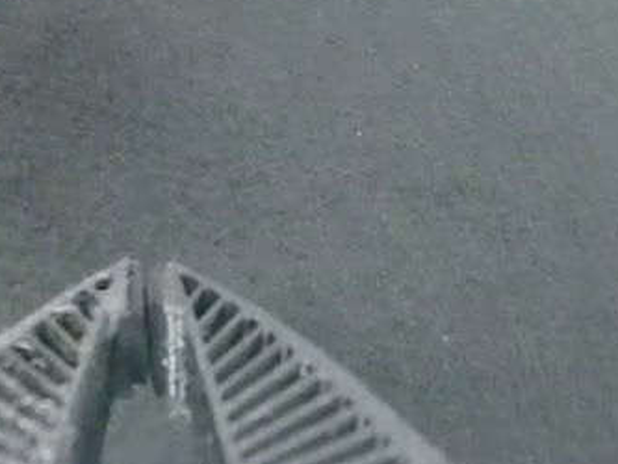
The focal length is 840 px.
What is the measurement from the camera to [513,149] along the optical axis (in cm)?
24.9

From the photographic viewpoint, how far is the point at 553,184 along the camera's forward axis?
24.6 centimetres

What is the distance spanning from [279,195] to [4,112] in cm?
7.5

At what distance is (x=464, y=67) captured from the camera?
26.0 centimetres

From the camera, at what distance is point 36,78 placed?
0.217 metres

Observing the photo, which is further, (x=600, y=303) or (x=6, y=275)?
(x=600, y=303)

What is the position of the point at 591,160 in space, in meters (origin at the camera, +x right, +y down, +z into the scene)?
(0.080, -0.021, 0.254)

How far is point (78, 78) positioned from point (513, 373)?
133mm

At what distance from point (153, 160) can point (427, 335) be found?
8.0 centimetres

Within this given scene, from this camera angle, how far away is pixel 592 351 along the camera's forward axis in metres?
0.223

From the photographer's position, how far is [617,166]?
0.256 meters

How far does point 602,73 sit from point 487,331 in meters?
0.105

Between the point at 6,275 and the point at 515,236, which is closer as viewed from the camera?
the point at 6,275

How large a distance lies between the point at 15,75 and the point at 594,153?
0.546ft

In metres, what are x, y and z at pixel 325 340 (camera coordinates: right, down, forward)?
(0.004, 0.025, 0.204)

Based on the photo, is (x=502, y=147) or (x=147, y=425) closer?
(x=147, y=425)

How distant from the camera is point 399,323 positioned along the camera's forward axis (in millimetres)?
212

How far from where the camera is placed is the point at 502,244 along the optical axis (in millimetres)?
232

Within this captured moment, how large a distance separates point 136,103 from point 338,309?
76 mm

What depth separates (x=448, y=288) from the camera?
0.221m

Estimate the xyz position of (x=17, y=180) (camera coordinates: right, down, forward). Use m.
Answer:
(-0.072, -0.012, 0.202)
